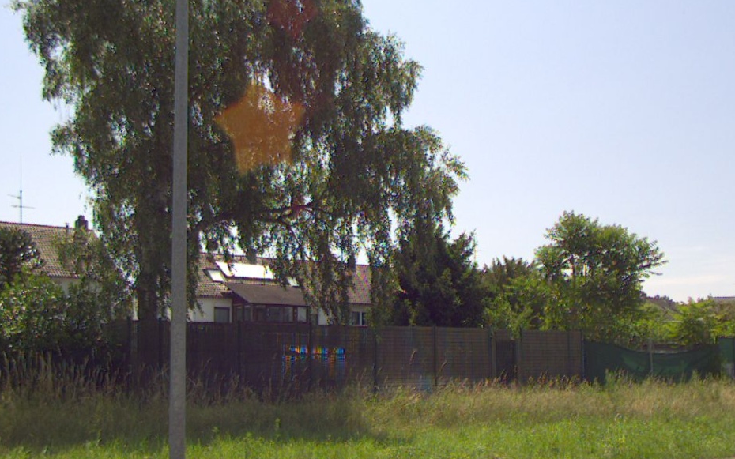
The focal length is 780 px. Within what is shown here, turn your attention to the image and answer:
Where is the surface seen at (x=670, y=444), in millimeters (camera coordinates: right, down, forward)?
(4045, 2778, 10594)

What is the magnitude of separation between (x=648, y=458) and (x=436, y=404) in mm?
4084

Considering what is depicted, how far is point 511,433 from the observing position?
1057 cm

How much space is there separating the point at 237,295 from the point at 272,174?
34.0m

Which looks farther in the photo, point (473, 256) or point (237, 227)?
point (473, 256)

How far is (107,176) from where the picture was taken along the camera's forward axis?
18546mm

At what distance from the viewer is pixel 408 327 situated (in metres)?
22.1

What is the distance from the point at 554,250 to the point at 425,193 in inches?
382

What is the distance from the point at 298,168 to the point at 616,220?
35.3ft

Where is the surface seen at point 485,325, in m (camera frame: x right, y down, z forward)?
(3.78, 3.01, 25.37)

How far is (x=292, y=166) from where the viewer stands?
21870 millimetres

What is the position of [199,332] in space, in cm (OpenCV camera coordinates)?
(-411, 241, 1857)

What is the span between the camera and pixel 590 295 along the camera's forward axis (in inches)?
1013

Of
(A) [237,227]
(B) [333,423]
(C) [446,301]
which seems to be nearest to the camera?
(B) [333,423]

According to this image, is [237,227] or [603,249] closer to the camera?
[237,227]

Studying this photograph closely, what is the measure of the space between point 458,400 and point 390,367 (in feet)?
27.5

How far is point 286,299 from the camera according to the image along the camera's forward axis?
2165 inches

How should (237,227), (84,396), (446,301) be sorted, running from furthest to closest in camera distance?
(446,301) → (237,227) → (84,396)

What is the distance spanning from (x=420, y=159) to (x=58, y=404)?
443 inches

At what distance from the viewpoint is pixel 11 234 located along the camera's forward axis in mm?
38236

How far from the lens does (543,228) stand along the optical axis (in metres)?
27.9

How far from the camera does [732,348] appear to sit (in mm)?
30410
